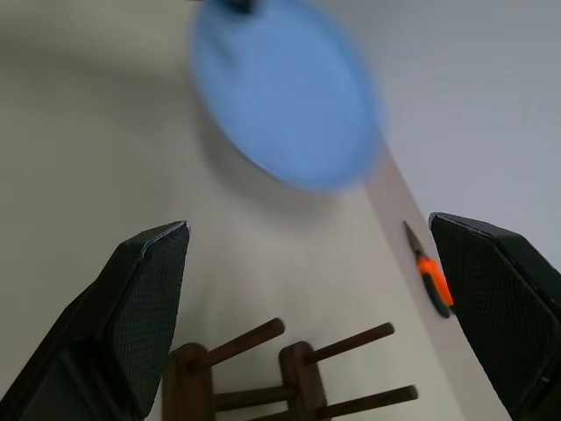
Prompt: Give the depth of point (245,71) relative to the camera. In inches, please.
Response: about 10.1 in

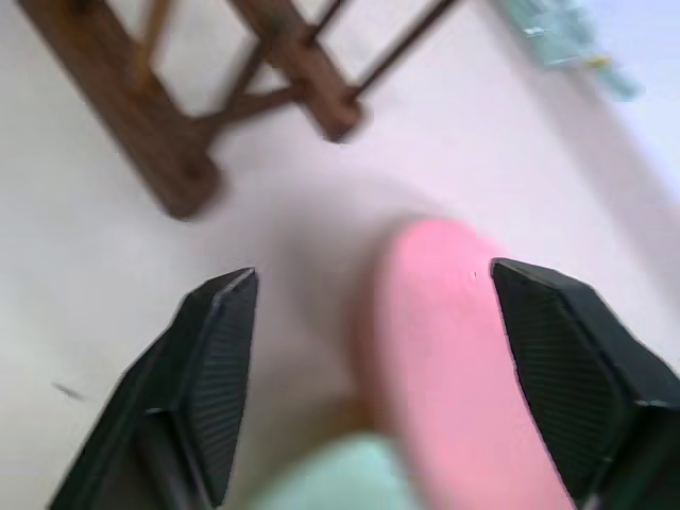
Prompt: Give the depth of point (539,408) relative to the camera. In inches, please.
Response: about 3.1 in

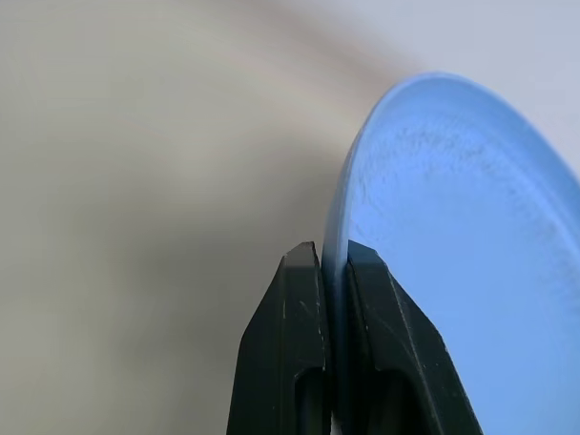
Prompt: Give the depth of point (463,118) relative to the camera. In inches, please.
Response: about 6.6 in

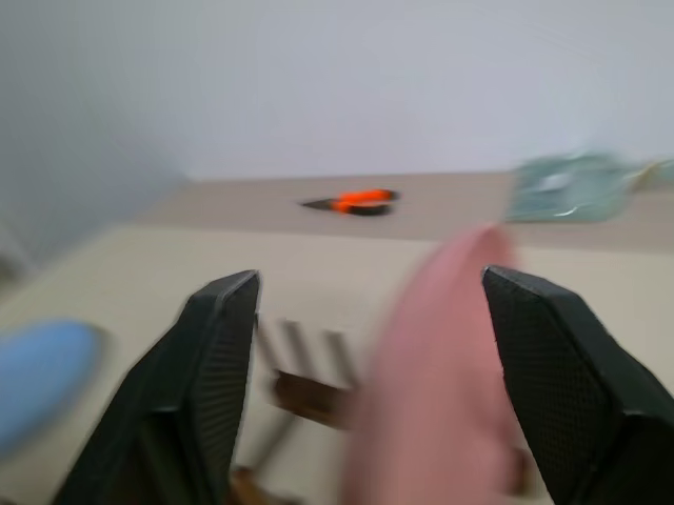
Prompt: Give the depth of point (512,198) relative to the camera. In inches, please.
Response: about 22.0 in

